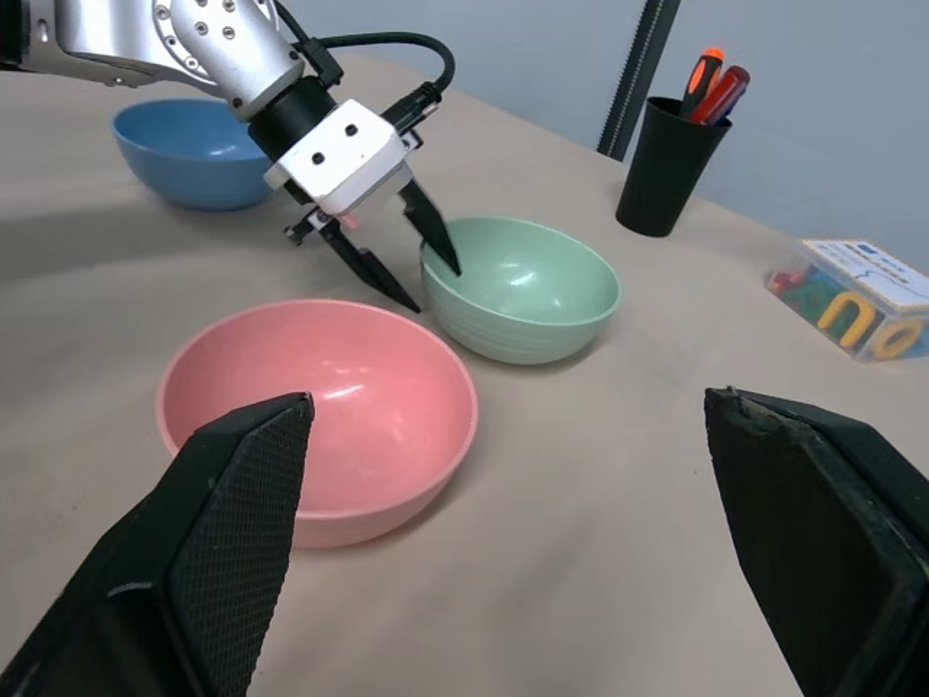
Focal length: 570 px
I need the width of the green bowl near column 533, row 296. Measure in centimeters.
11.9 cm

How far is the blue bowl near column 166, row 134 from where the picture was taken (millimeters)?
Its depth is about 459 mm.

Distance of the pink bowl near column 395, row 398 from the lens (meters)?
I'd estimate 0.299 m.

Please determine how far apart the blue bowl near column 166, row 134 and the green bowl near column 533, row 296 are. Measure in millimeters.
approx 324 mm

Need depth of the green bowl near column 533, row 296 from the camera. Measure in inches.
I'd estimate 16.3 in.

